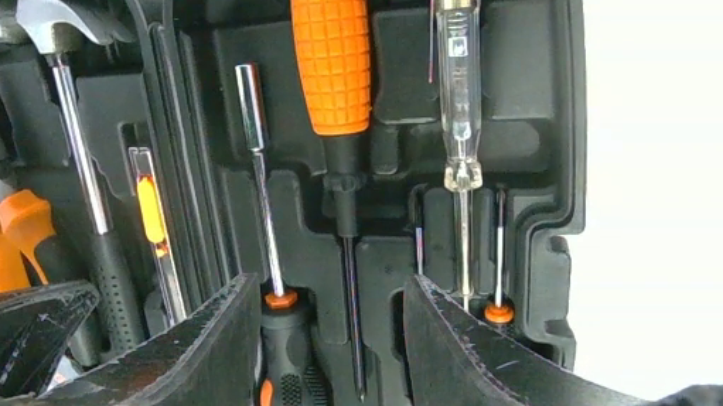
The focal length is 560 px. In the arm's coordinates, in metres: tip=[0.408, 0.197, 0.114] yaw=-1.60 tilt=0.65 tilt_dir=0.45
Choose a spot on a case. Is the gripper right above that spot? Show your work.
Case: pixel (541, 94)
Spot straight below the gripper: (400, 203)
Error right in the picture ≈ 0.050 m
Error up in the picture ≈ 0.045 m
Picture right, in the arm's axes = (cos(yaw), sin(yaw)) = (cos(-1.60), sin(-1.60)) = (-0.029, -1.000)
Picture up, in the arm's axes = (-sin(yaw), cos(yaw)) = (1.000, -0.029)
Move = error right * picture right + error up * picture up = 0.050 * (-0.029, -1.000) + 0.045 * (1.000, -0.029) = (0.044, -0.051) m
Target = tip + move = (0.408, 0.197) + (0.044, -0.051) = (0.452, 0.146) m
Distance to move = sqrt(0.044^2 + (-0.051)^2) = 0.067 m
Lined up (within 0.02 m)? 0.067 >= 0.02, so no
